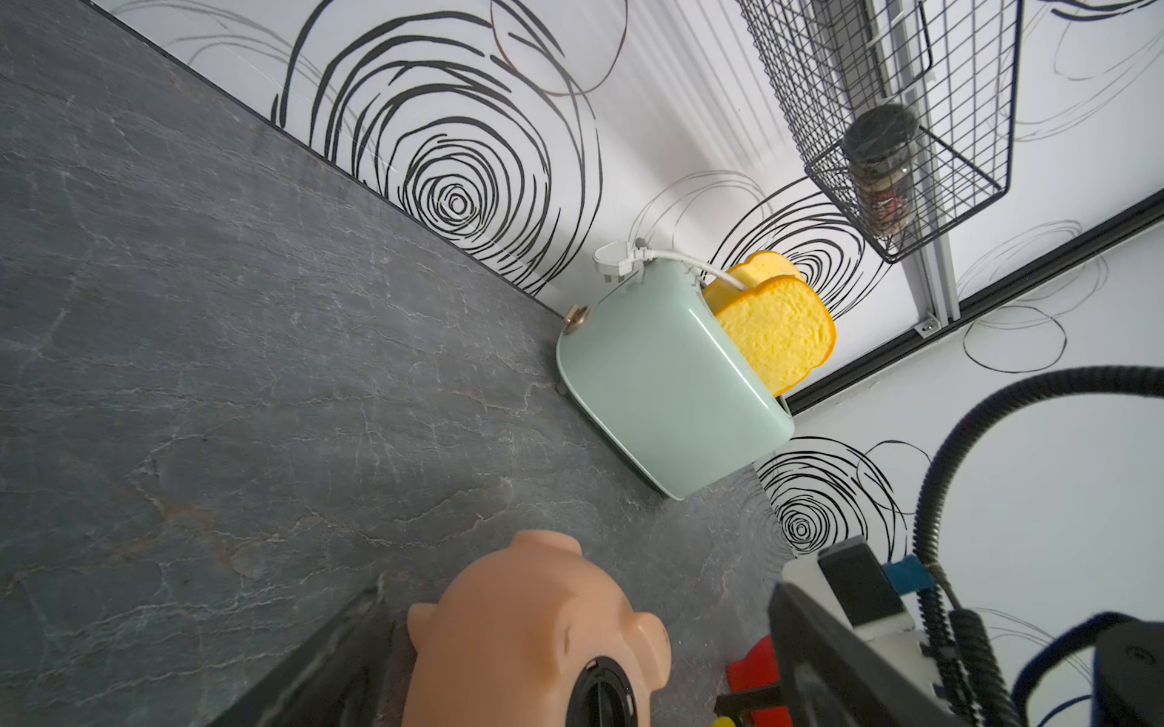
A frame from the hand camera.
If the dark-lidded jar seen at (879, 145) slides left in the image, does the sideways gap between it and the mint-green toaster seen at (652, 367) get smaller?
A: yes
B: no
A
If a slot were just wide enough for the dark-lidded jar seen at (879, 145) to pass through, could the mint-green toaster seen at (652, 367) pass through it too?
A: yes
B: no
B
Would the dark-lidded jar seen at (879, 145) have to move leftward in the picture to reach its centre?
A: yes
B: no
A
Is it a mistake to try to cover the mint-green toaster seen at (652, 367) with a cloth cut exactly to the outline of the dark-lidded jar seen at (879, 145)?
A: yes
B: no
A
